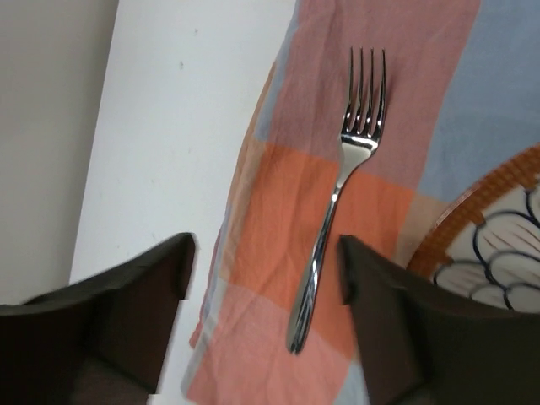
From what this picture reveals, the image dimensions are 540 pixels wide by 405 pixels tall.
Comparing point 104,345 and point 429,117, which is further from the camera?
point 429,117

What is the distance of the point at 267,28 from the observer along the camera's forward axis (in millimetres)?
240

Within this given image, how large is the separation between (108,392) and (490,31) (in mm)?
199

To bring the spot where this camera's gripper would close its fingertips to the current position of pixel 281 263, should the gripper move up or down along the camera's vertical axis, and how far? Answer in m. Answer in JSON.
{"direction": "down", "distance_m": 0.023}

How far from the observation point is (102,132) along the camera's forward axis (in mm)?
407

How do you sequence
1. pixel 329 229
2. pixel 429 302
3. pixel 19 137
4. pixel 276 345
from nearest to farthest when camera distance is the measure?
pixel 429 302 → pixel 329 229 → pixel 276 345 → pixel 19 137

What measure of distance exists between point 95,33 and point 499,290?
47.7 cm

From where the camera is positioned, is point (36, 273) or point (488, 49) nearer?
point (488, 49)

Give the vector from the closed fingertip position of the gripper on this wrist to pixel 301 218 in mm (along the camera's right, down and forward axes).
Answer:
(21, -8, 59)

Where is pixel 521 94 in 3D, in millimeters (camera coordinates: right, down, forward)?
(105, -45, 140)

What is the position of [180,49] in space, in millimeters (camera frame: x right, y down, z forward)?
(-91, -141, 307)

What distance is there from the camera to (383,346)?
9.3 centimetres

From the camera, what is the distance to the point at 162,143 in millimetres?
324

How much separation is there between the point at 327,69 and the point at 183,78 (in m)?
0.162

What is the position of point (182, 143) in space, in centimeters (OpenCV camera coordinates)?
(-8.7, -5.1, 30.3)

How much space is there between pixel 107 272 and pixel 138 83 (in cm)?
31.1

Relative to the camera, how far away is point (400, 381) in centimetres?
8.1

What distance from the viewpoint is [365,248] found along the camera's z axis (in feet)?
0.405

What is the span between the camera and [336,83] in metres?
0.194

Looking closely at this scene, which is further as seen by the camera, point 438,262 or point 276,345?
point 276,345

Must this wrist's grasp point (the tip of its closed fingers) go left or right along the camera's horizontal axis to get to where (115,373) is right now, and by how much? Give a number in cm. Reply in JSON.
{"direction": "left", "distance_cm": 3.6}

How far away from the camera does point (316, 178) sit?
0.657 feet

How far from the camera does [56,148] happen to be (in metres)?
0.419

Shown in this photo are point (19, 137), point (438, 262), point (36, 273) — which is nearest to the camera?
point (438, 262)

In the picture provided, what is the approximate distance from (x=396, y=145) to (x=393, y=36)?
0.059 m

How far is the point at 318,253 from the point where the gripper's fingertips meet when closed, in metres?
0.062

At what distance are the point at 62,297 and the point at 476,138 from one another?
0.167m
